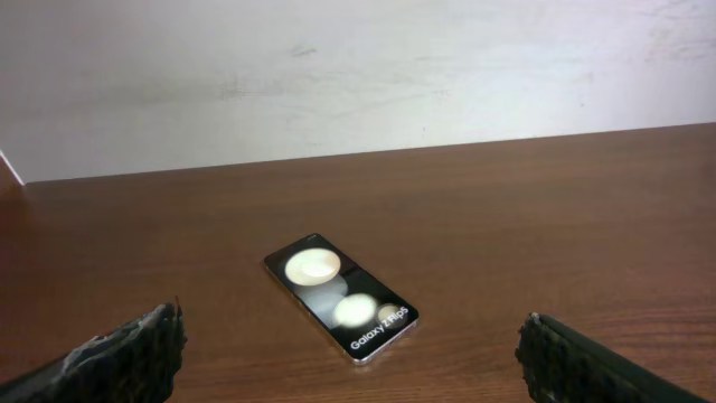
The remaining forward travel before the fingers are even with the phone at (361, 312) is 169 millimeters.
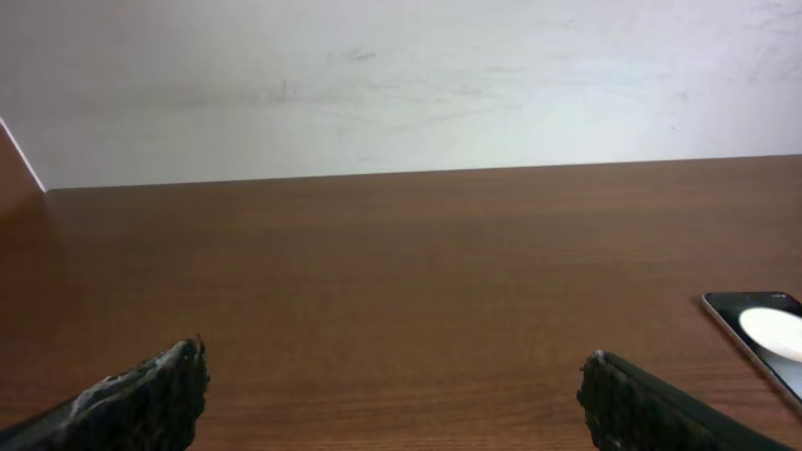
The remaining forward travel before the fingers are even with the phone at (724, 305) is 207 millimeters.
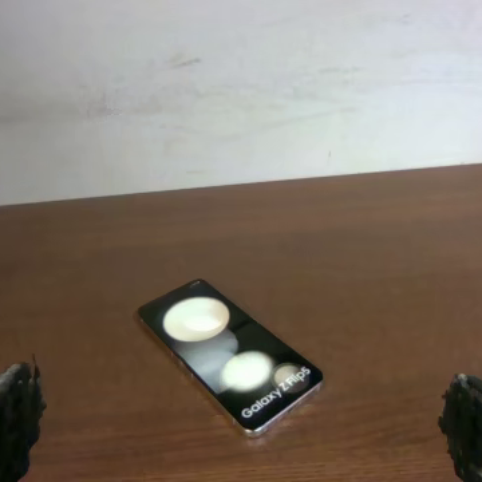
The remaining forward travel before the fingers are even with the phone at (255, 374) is 169 millimeters.
